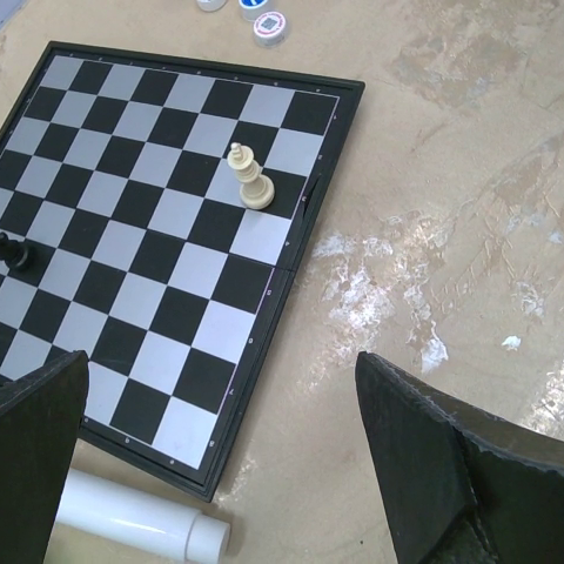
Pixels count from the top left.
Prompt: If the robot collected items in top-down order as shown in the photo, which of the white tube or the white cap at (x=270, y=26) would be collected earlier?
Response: The white cap.

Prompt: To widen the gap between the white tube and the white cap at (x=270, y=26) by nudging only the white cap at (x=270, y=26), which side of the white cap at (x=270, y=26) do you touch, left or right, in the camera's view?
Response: Left.

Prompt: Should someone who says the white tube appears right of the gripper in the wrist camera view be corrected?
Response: Yes.

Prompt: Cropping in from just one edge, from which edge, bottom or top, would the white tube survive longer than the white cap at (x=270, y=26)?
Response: Top.

